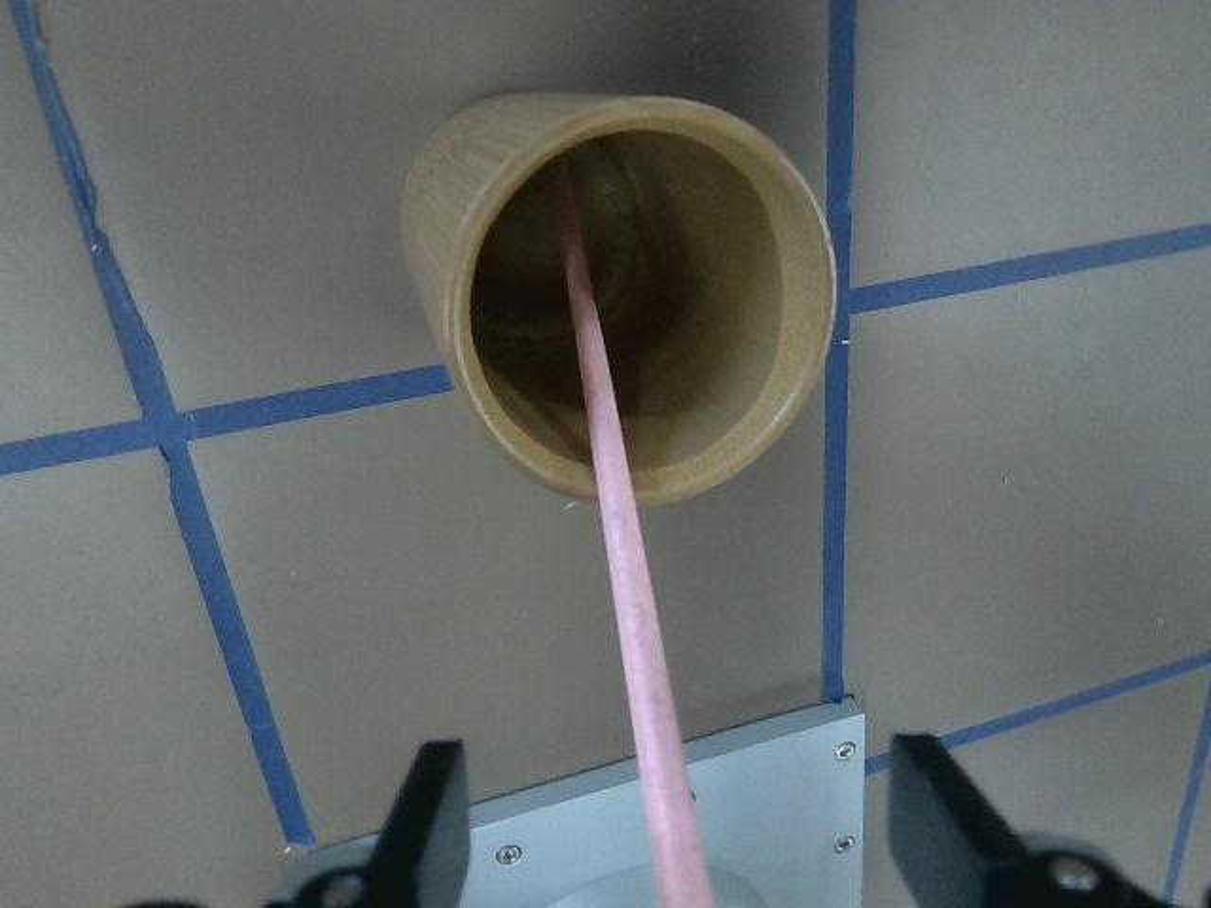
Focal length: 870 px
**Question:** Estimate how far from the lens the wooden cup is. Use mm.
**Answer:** 220

